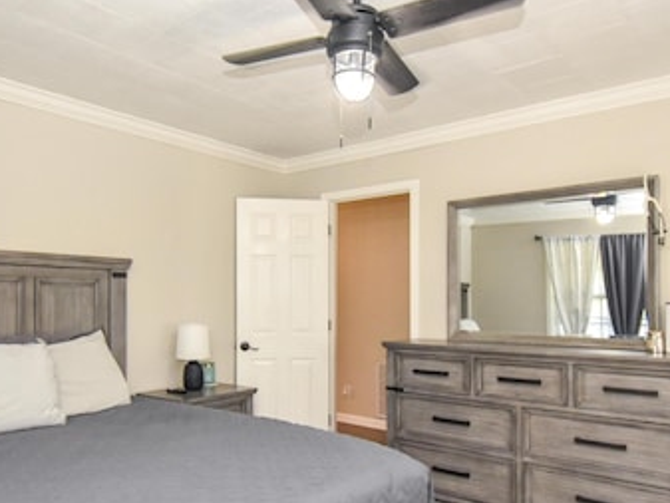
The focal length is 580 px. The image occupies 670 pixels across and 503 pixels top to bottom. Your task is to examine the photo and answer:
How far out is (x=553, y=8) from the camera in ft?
8.25

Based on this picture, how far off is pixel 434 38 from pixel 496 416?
1.99 metres

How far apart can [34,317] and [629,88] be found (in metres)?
3.52

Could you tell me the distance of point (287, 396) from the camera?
436cm

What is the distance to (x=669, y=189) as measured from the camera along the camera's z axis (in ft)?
10.8

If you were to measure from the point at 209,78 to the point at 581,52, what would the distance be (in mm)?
1851

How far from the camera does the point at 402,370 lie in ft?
11.8

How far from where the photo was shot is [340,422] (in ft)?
19.1

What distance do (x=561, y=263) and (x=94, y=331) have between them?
9.28 feet

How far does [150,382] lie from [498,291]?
238 cm

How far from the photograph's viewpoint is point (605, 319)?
11.3 feet

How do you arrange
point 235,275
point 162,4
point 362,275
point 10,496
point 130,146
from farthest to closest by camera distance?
point 362,275 > point 235,275 > point 130,146 > point 162,4 > point 10,496

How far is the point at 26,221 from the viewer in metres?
3.13

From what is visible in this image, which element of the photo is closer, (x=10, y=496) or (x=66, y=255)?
(x=10, y=496)

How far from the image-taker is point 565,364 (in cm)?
306

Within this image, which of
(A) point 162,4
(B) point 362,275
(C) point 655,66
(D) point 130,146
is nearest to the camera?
(A) point 162,4

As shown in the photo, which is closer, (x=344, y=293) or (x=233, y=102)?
(x=233, y=102)

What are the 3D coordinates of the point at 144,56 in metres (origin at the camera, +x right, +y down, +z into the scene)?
(-0.94, -0.94, 2.82)

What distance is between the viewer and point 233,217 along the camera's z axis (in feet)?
14.7

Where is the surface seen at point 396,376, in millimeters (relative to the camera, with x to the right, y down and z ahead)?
(377, 797, 3613)

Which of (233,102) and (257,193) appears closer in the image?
(233,102)

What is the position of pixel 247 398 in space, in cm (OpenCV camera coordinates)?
(-58, 98, 371)

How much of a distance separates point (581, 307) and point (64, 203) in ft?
10.2
